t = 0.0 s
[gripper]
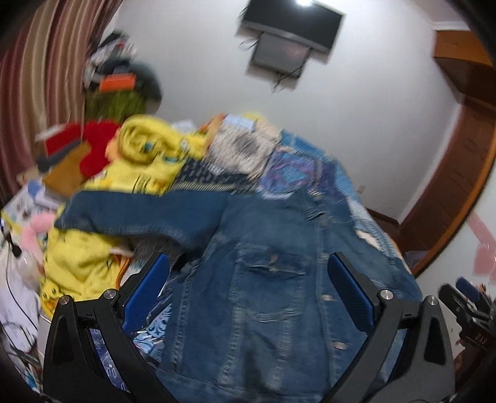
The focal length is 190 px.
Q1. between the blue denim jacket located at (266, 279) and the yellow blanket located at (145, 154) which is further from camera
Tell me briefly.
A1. The yellow blanket is deeper.

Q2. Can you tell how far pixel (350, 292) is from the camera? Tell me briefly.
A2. Somewhere near 3.2 inches.

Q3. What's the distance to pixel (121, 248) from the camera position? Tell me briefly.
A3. Depth: 11.4 inches.

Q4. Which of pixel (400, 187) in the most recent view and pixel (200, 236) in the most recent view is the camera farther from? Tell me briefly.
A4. Pixel (400, 187) in the most recent view.

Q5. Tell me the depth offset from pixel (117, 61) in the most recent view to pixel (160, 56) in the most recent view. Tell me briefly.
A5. Around 12.2 inches, I think.

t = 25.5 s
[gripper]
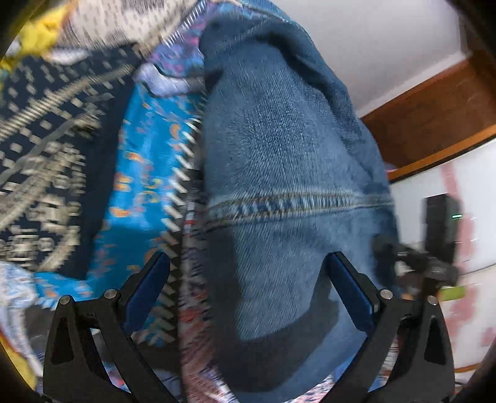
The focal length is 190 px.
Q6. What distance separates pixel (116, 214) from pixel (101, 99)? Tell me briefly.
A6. I'd say 5.2 inches.

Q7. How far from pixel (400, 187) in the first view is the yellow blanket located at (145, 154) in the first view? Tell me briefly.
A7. Approximately 91.5 inches.

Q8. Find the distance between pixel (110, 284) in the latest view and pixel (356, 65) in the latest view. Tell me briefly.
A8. approx 76.9 inches

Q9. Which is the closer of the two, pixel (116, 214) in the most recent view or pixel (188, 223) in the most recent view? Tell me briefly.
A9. Closer: pixel (116, 214) in the most recent view

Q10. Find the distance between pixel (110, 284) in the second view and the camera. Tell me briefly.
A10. It's roughly 3.8 inches from the lens.

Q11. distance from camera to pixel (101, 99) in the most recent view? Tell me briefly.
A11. Its depth is about 5.2 inches.

